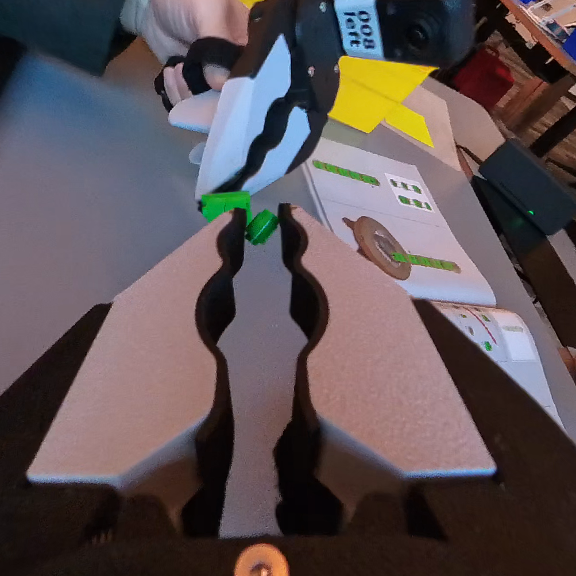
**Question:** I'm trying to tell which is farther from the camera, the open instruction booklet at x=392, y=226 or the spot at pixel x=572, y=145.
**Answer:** The spot at pixel x=572, y=145 sits farther back.

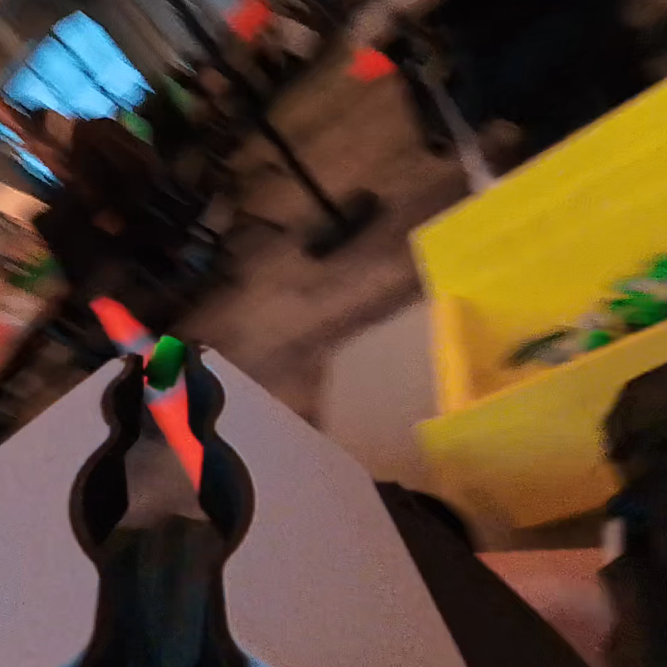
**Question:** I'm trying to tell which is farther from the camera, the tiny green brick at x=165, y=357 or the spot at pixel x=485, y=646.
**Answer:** The tiny green brick at x=165, y=357 sits farther back.

